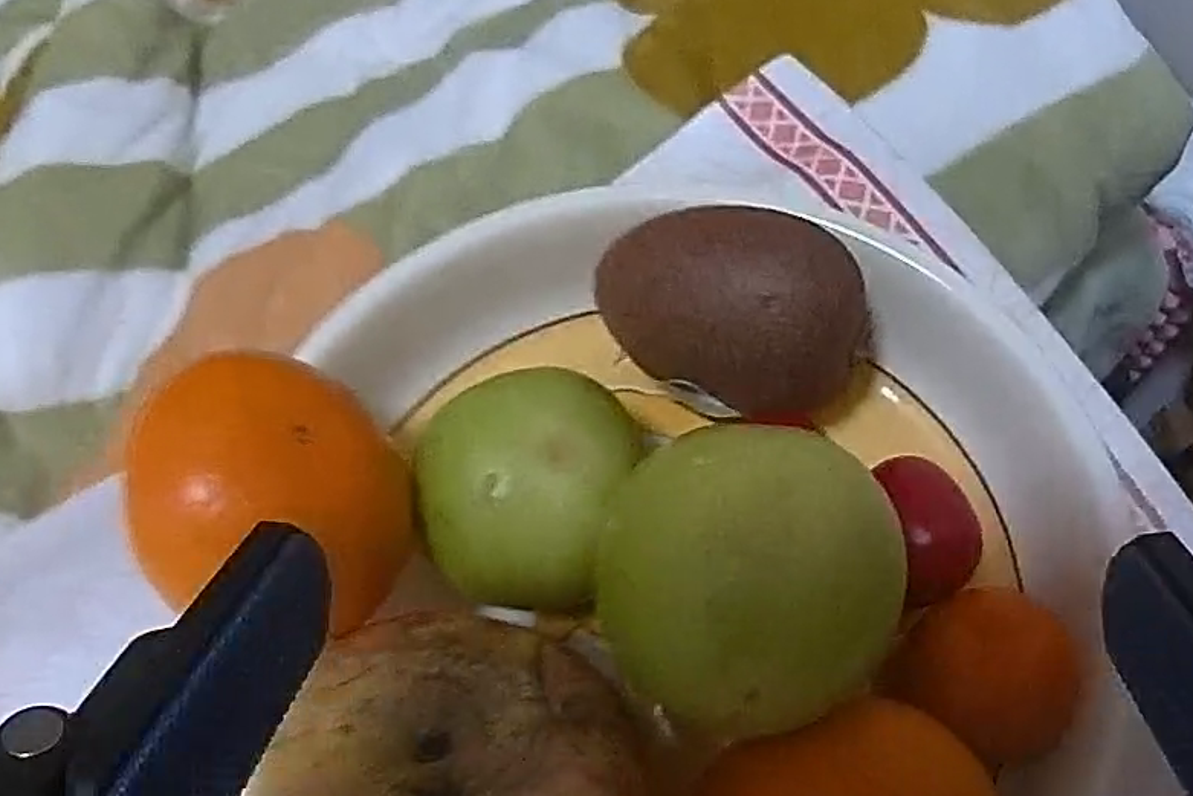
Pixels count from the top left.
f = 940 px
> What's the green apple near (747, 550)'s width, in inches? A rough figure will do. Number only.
2
